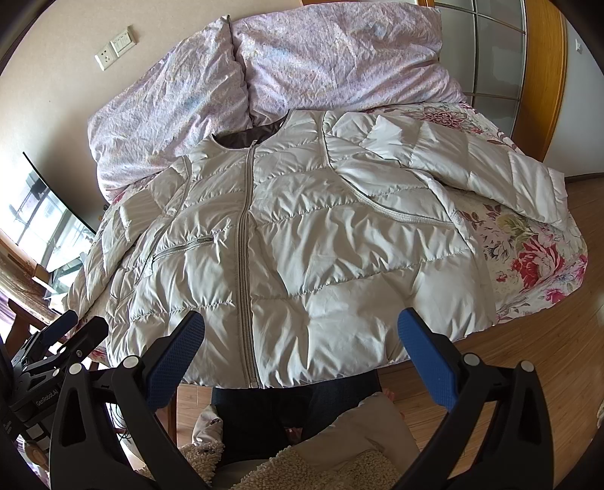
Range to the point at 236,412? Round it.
About 0.39 metres
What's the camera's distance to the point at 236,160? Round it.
About 0.45 metres
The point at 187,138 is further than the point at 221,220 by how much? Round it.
About 0.21 metres
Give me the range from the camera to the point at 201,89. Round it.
About 0.45 metres
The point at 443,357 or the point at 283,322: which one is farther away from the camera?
The point at 283,322
